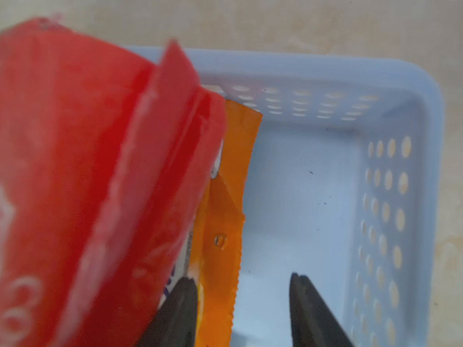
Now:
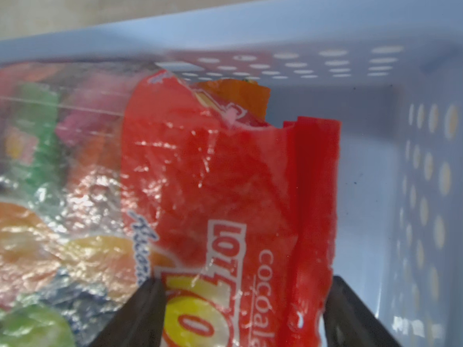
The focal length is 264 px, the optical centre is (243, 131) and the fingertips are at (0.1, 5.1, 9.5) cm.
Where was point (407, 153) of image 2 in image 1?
[366, 176]
